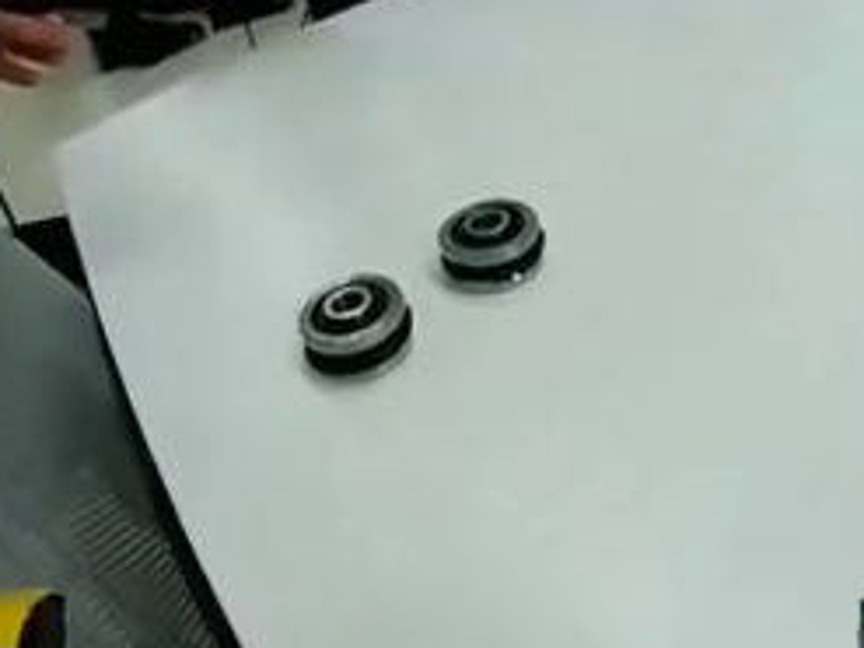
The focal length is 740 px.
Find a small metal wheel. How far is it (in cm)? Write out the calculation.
Position in the image: (355, 324)
Opposite edges: (301, 338), (410, 314)
Size in pixels = sqrt((410 - 301)**2 + (338 - 314)**2) = 112 px
Real size ~ 4.2 cm
Distance from the camera = focal length * real size / size in pixels = 740 * 4.2 / 112 = 27.8 cm
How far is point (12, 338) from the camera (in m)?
0.292
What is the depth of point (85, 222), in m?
0.447
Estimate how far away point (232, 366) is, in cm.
29.8
